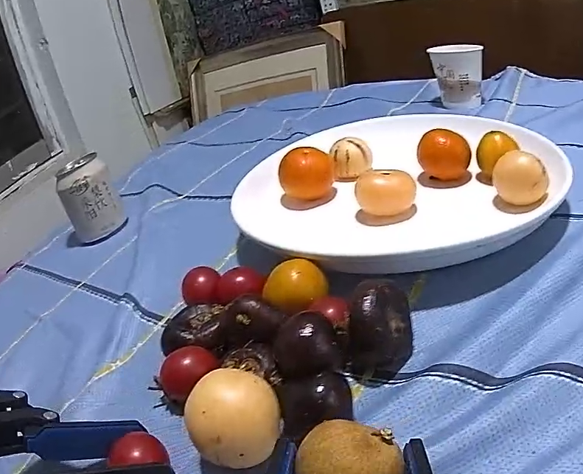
The scene depth at the spot at pixel column 11, row 140 is 133.3 cm.
The spot at pixel column 55, row 79 sits 136.2 cm from the camera.
From the look of it, the spot at pixel column 157, row 266 is 37.5 cm from the camera.
The spot at pixel column 292, row 136 appears at a camera distance of 60.0 cm.
Looking through the camera, the spot at pixel column 60, row 51 is about 134.9 cm away.
From the viewpoint of this photo, the spot at pixel column 500, row 144 is 32.3 cm away.
The spot at pixel column 569, row 210 sits 28.7 cm from the camera.
